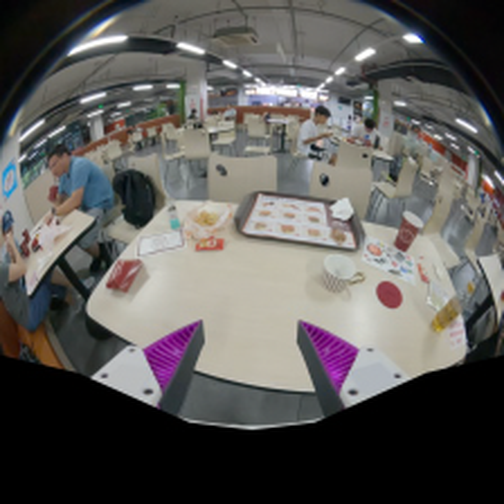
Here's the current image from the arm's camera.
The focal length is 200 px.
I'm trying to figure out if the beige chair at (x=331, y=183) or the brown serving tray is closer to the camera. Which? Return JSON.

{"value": "brown serving tray"}

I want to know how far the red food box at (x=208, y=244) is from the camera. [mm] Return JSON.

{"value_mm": 573}

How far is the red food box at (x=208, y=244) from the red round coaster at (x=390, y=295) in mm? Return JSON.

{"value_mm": 542}

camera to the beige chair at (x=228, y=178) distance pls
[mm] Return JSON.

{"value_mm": 924}

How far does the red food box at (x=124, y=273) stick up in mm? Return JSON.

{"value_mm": 39}

